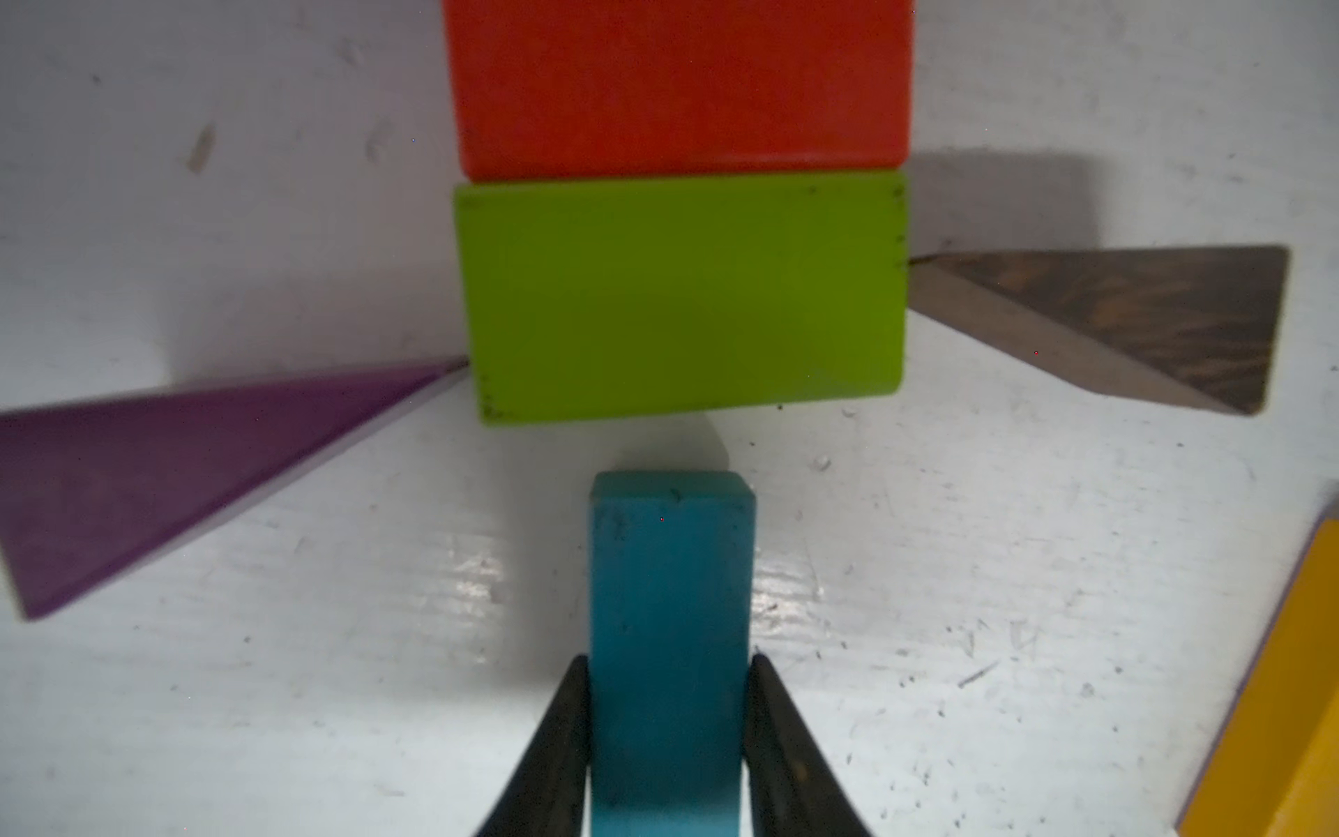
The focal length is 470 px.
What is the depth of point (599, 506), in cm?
8.1
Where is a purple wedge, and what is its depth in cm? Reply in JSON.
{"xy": [180, 472], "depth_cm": 6.0}
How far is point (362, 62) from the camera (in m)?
0.080
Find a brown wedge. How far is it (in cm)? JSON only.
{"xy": [1130, 325], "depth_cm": 7.2}
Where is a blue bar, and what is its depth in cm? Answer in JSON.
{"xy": [670, 573], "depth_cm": 8.4}
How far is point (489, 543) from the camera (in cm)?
9.7
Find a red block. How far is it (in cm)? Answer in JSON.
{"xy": [681, 87], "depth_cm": 5.9}
